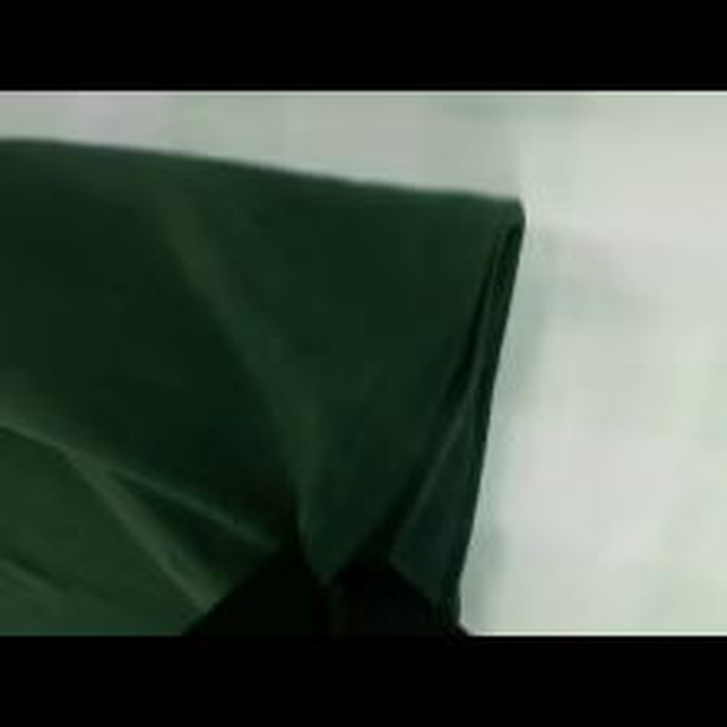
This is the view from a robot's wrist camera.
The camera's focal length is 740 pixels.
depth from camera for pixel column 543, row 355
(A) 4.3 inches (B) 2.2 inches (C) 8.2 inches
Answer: (C)
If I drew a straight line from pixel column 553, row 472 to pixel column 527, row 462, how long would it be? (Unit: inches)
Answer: 0.3 inches
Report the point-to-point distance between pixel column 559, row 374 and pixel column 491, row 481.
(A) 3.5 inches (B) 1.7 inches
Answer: (B)
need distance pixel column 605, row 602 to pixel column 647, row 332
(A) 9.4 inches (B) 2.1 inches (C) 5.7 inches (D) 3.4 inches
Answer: (D)
